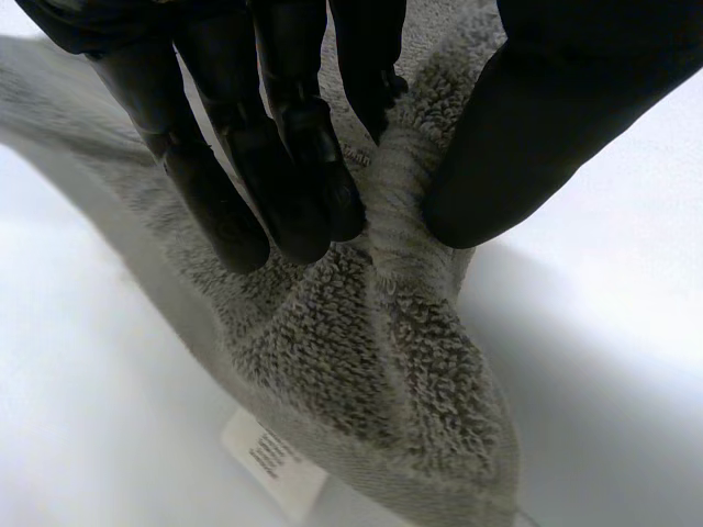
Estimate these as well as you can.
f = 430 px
> Which is further off, the spot at (88, 414) or the spot at (638, 177)?
spot at (88, 414)
> Between the spot at (632, 447) and the spot at (634, 142), what's the distance (inches)? Digits only.
6.4
> Estimate how far from the lens the spot at (634, 142) is. (Unit: inches) Digits only.
9.4
> i need the depth for the spot at (666, 174)
(Unit: inches) Digits only.
9.2
> The spot at (660, 378) — depth (inches)? Digits only.
8.3
> So how far away from us is the spot at (632, 447) in this picture (inches)? Digits only.
8.1
